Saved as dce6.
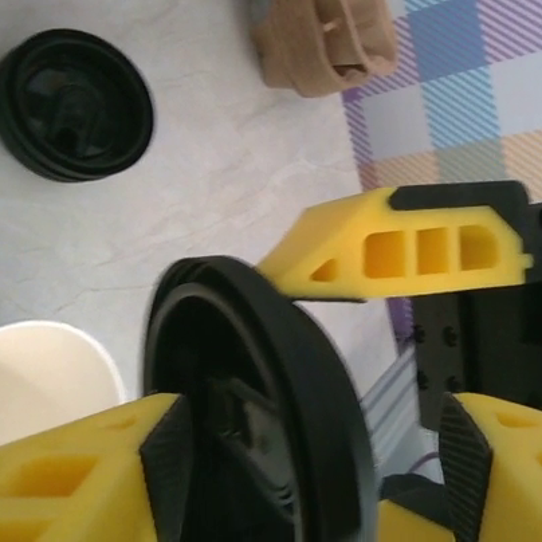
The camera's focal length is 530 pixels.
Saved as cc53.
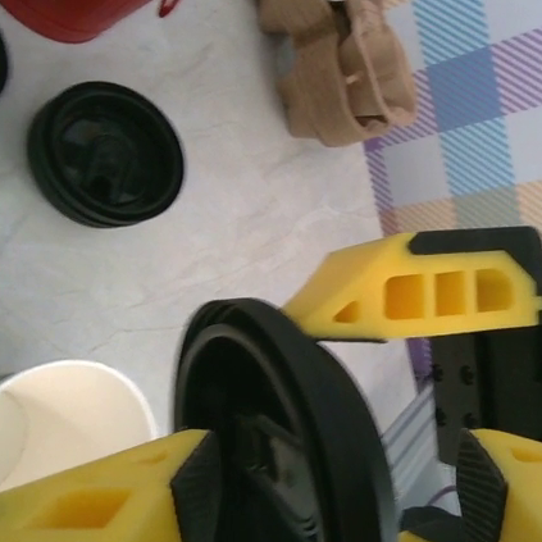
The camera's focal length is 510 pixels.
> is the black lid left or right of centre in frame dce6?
left
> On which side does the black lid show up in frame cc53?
left
